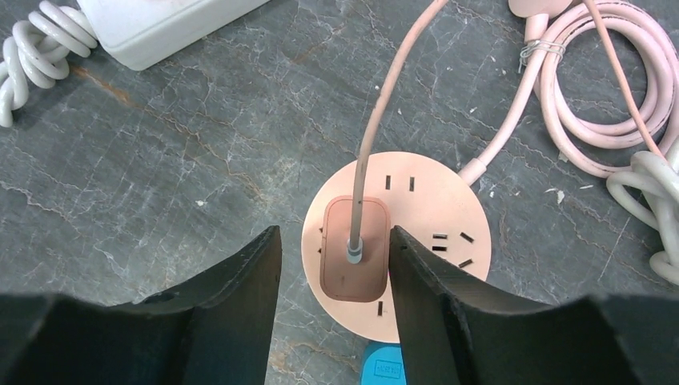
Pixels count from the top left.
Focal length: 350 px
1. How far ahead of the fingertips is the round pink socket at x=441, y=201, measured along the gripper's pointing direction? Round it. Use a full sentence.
The remaining forward travel before the fingers are even with the round pink socket at x=441, y=201 is 3cm.
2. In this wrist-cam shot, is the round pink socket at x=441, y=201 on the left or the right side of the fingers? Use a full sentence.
The side of the gripper that the round pink socket at x=441, y=201 is on is the right.
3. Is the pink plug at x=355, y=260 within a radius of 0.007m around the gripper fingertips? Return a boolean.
false
